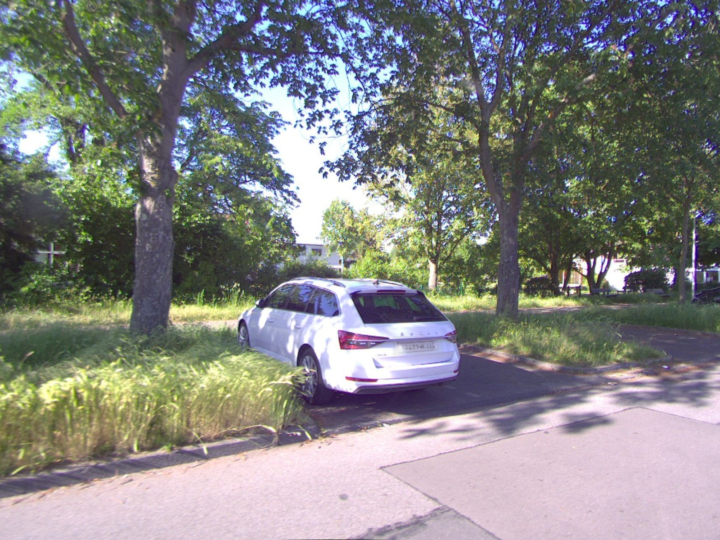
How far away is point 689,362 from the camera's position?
28.6ft

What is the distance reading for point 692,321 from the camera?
13.8 metres

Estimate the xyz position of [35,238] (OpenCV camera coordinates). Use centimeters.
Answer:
(-974, -90, 1286)

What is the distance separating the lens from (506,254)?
1056cm

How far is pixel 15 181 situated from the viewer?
12.2m

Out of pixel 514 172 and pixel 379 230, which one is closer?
pixel 514 172

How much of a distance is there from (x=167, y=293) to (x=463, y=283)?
58.7 ft

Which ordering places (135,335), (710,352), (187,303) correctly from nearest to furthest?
1. (135,335)
2. (710,352)
3. (187,303)

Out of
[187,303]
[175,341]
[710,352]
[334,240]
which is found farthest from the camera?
[334,240]

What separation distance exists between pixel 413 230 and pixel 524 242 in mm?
12046

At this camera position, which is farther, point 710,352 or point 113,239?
point 113,239

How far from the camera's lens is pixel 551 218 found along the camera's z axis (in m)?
23.4

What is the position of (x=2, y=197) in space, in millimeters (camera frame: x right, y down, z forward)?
(-10364, -2013, 12360)

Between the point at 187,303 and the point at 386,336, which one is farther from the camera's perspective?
the point at 187,303

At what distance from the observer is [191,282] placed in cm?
1523

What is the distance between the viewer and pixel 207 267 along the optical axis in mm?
15401

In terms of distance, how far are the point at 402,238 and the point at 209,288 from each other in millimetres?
10586

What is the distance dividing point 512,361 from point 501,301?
2.44 meters

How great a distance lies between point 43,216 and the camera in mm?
13041

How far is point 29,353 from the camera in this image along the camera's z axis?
5.52m

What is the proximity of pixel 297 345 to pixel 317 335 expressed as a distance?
2.05 feet

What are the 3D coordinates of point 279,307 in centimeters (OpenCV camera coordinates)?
(-120, 53, 647)

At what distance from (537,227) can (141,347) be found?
24.8 metres
